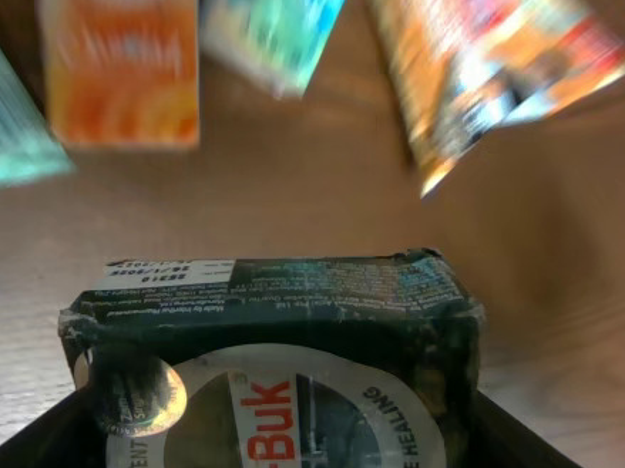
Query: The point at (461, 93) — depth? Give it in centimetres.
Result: That's 22 cm.
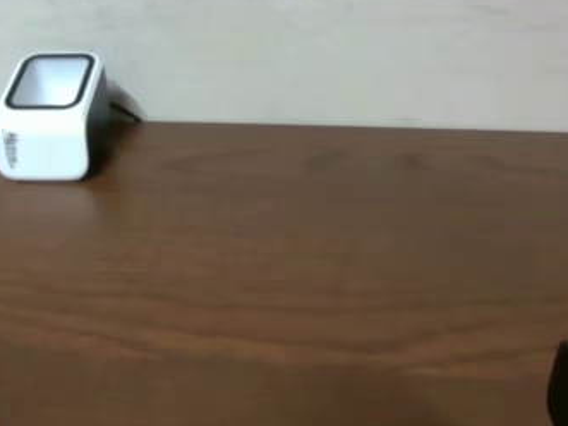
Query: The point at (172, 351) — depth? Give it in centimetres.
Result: That's 33 cm.
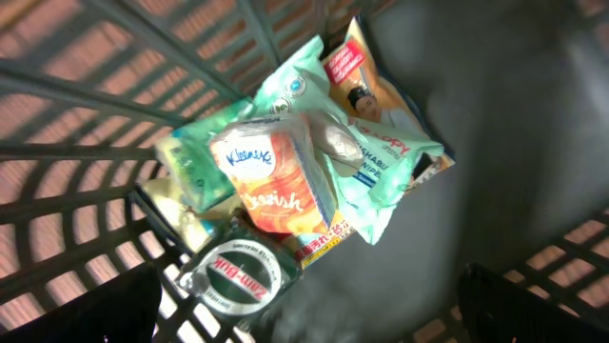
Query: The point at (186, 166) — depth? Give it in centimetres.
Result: That's 19 cm.
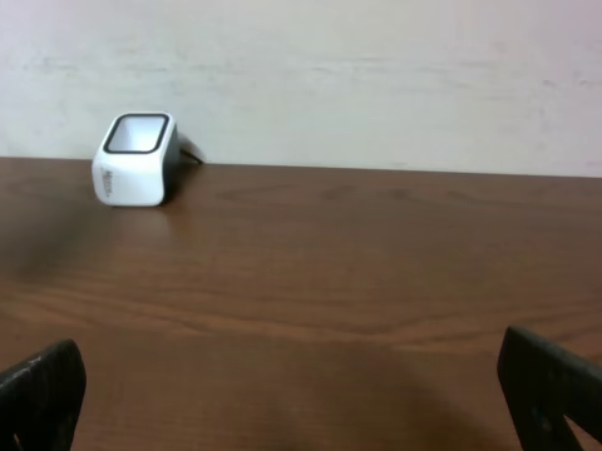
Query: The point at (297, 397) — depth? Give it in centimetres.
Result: That's 27 cm.
